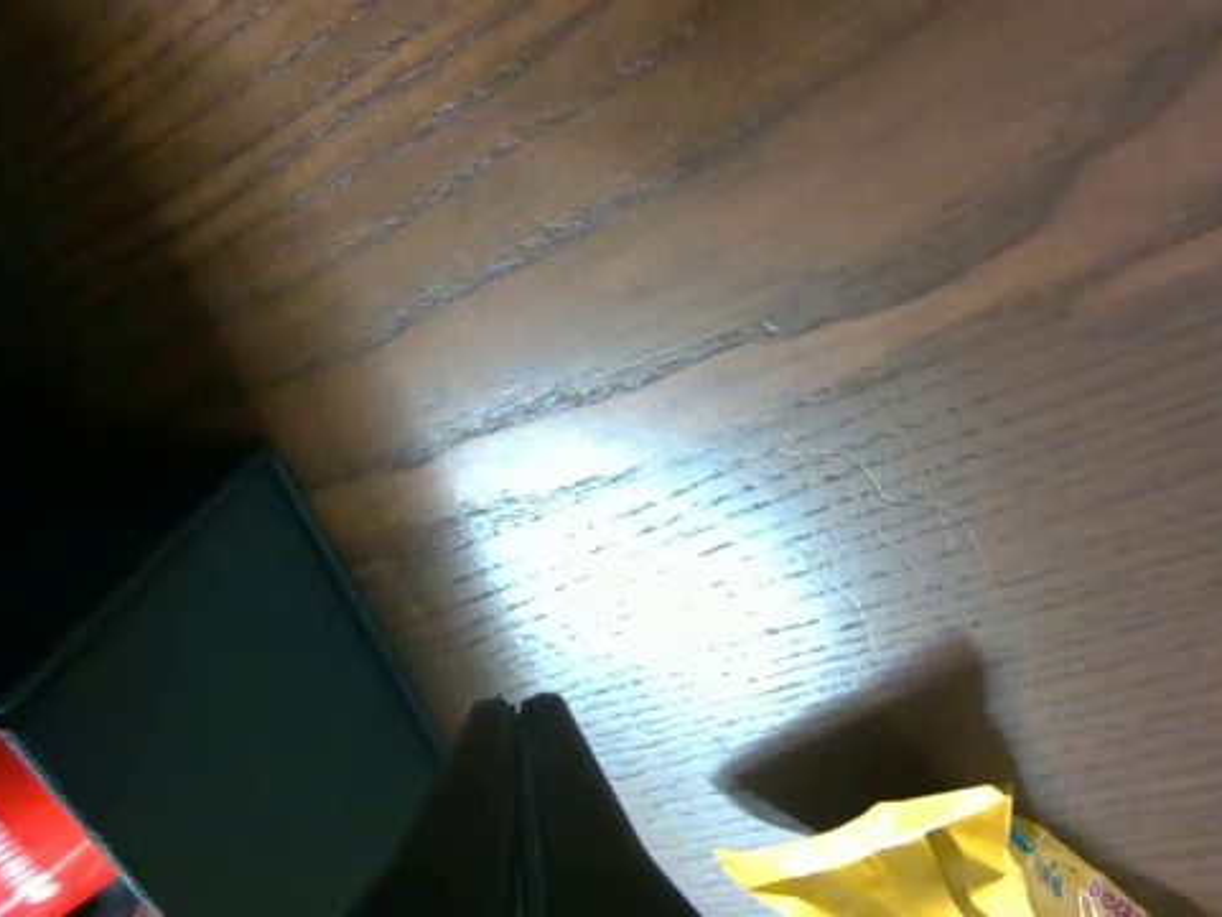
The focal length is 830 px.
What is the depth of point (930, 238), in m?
0.13
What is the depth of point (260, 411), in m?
0.17
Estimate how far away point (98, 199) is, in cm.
15.8
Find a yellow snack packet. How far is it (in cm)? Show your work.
Location: (935, 857)
Edge pixels: (716, 852), (1070, 852)
Size in the image = 1070 - 716 = 354 px
Real size ≈ 7.8 cm
Depth = focal length · real size / size in the image = 830 · 7.8 / 354 = 18.3 cm
